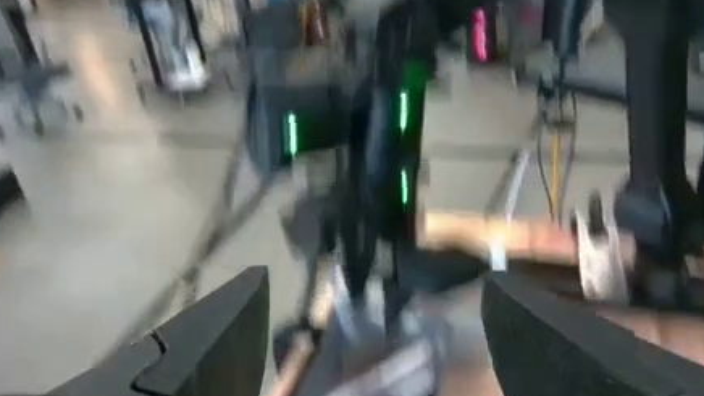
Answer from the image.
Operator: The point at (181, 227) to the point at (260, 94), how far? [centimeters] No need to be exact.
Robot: Best guess: 235 centimeters.
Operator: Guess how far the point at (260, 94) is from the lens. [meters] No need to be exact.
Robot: The depth is 0.35 meters.
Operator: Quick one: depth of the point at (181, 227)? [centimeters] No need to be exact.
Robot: 256 centimeters from the camera.
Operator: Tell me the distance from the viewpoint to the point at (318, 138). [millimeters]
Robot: Looks like 364 millimeters.
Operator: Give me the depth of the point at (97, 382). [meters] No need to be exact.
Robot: 0.06 meters, roughly.
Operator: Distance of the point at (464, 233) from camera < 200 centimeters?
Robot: Yes
